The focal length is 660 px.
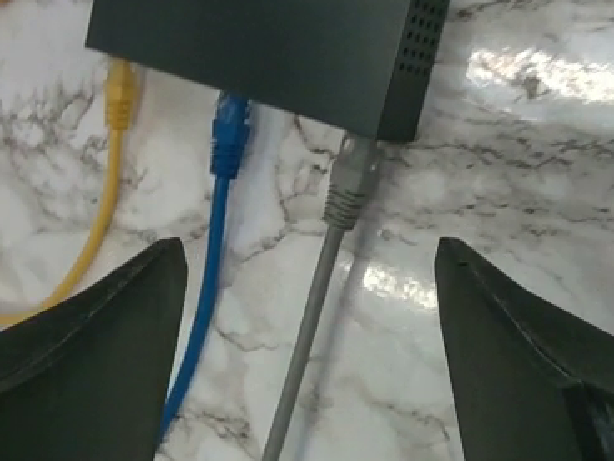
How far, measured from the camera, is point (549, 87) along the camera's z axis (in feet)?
0.629

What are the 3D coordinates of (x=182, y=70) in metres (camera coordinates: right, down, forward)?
(-0.048, -0.062, 0.251)

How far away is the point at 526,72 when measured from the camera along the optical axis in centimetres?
19.6

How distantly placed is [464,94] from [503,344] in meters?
0.135

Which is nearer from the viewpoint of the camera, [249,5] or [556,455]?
[556,455]

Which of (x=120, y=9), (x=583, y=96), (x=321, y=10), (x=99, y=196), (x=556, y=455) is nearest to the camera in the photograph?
(x=556, y=455)

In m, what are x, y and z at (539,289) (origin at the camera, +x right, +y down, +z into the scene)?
(0.071, 0.018, 0.199)

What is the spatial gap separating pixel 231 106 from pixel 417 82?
0.076m

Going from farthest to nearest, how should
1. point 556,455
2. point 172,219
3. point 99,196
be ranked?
point 99,196, point 172,219, point 556,455

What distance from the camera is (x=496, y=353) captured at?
93mm

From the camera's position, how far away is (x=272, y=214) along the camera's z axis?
261 mm

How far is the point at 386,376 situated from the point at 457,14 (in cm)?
12.6

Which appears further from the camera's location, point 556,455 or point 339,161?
point 339,161

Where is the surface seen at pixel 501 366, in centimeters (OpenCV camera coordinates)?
(2.7, 1.9, 9.1)

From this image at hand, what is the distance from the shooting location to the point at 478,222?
8.24 inches

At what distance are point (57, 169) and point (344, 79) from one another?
203 mm

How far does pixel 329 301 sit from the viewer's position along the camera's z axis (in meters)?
0.247

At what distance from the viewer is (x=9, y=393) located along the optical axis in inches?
2.79

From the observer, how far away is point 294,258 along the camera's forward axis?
10.07 inches

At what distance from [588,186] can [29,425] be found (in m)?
0.163

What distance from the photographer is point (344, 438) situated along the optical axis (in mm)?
248

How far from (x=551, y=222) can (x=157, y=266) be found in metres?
0.123
